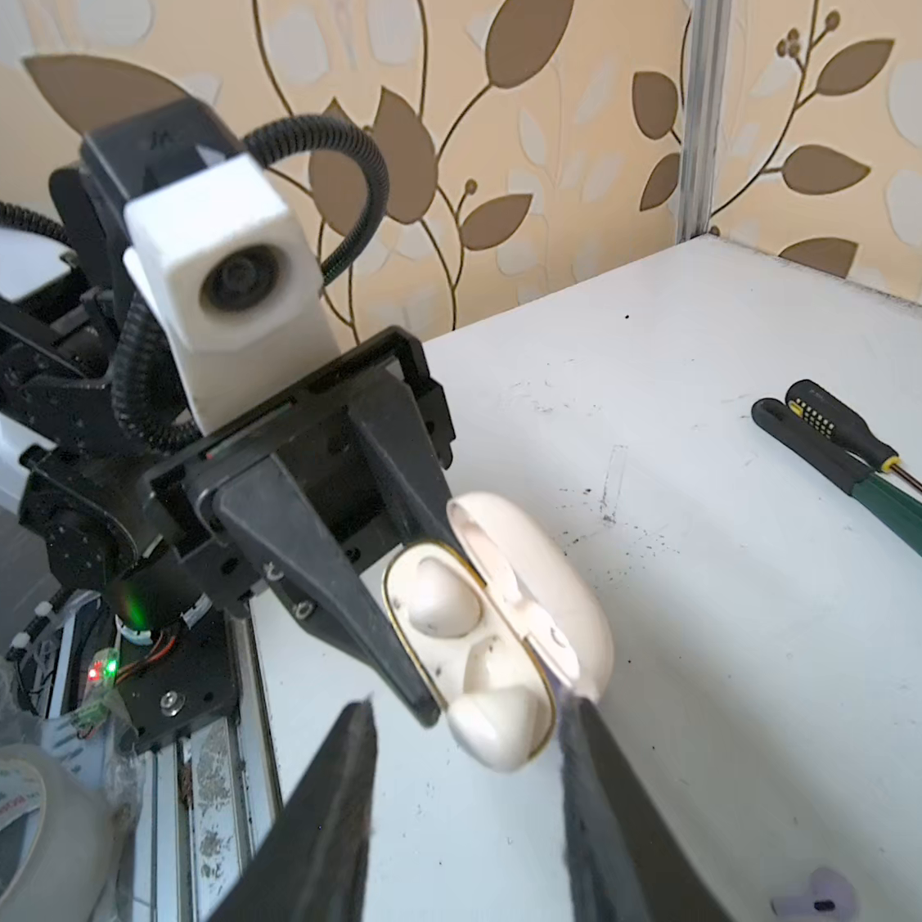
### I'd like to know the width of the white earbud at (443, 603). Roughly is fine. Reply in plain English.
Roughly 2 cm.

### From the camera, how far is the white earbud at (443, 603)? Roughly is fine. Reply in plain English.
Its depth is about 13 cm.

